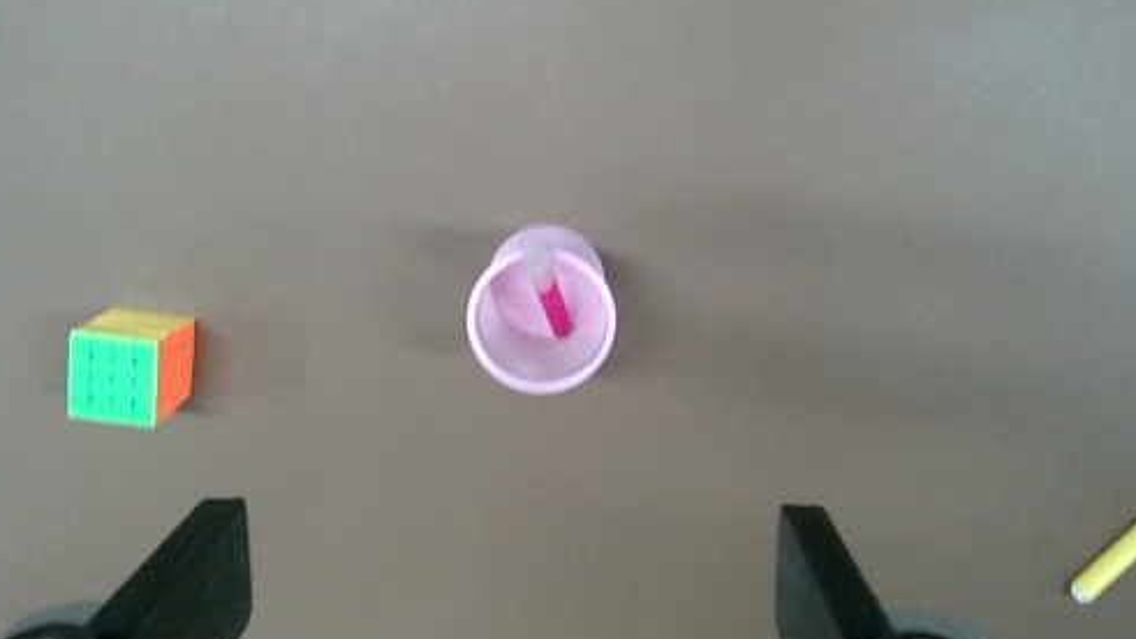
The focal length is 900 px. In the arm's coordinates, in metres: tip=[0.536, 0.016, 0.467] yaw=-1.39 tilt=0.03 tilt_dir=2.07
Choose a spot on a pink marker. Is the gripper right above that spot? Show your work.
Pink marker: pixel (530, 251)
Going straight down, the gripper lands at: (575, 256)
Offset right in the picture: about -0.027 m
Offset up in the picture: about 0.006 m
Picture right, in the arm's axes = (cos(yaw), sin(yaw)) = (cos(-1.39), sin(-1.39)) = (0.180, -0.984)
Picture up, in the arm's axes = (-sin(yaw), cos(yaw)) = (0.984, 0.180)
Move = offset right * picture right + offset up * picture up = -0.027 * (0.180, -0.984) + 0.006 * (0.984, 0.180) = (0.001, 0.028) m
Goal = tip + move = (0.536, 0.016) + (0.001, 0.028) = (0.537, 0.044) m
Distance to move = sqrt(0.001^2 + 0.028^2) = 0.028 m
Lined up (within 0.02 m)? 0.028 >= 0.02, so no
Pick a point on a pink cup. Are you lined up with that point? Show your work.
Pink cup: pixel (510, 336)
Going straight down, the gripper lands at: (575, 256)
Offset right in the picture: about -0.047 m
Offset up in the picture: about -0.059 m
Picture right, in the arm's axes = (cos(yaw), sin(yaw)) = (cos(-1.39), sin(-1.39)) = (0.180, -0.984)
Picture up, in the arm's axes = (-sin(yaw), cos(yaw)) = (0.984, 0.180)
Move = offset right * picture right + offset up * picture up = -0.047 * (0.180, -0.984) + (-0.059) * (0.984, 0.180) = (-0.067, 0.036) m
Goal = tip + move = (0.536, 0.016) + (-0.067, 0.036) = (0.469, 0.052) m
Distance to move = sqrt((-0.067)^2 + 0.036^2) = 0.076 m
Lined up (within 0.02 m)? 0.076 >= 0.02, so no
